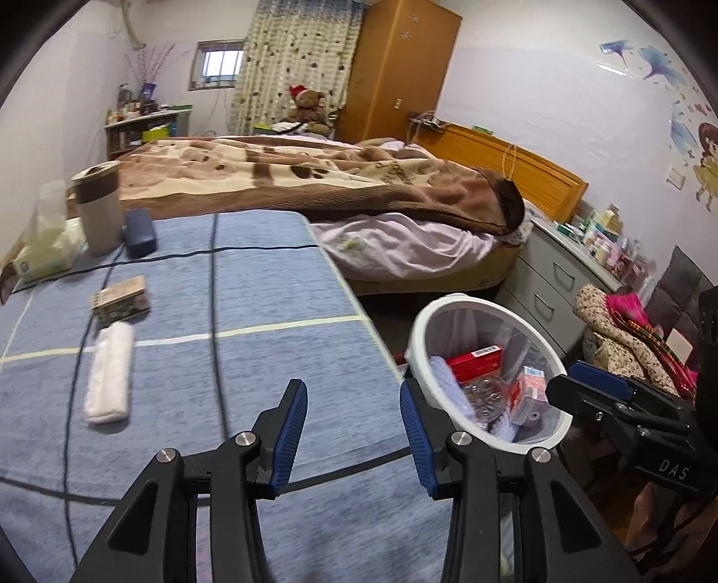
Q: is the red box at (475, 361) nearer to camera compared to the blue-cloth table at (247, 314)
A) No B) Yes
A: A) No
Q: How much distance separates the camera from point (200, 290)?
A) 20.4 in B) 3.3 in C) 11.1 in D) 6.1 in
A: C) 11.1 in
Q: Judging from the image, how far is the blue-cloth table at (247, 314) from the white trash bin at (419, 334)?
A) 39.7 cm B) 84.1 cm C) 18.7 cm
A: C) 18.7 cm
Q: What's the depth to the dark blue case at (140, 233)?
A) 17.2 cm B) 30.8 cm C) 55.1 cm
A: B) 30.8 cm
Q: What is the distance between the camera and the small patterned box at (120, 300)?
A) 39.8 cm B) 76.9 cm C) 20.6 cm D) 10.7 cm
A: C) 20.6 cm
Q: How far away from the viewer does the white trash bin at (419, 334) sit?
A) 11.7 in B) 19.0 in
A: A) 11.7 in
